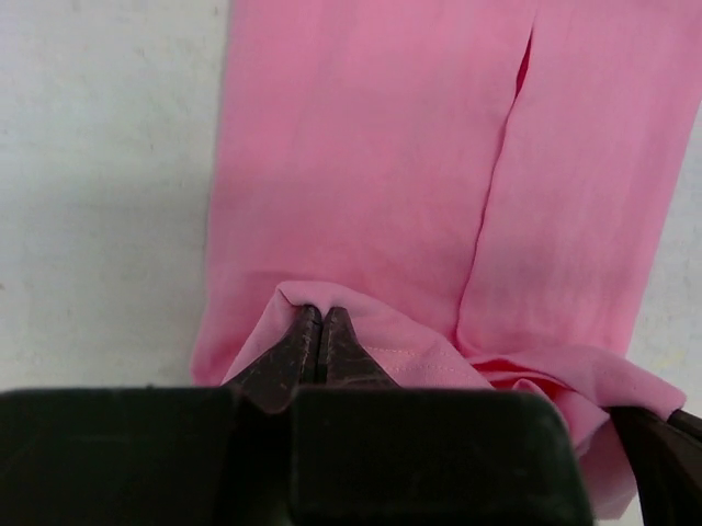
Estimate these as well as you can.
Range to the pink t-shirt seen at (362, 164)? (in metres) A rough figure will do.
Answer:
0.19 m
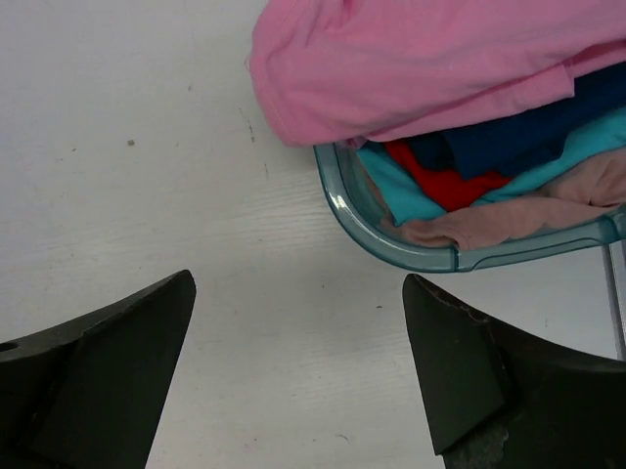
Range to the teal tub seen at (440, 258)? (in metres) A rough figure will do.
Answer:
0.25 m
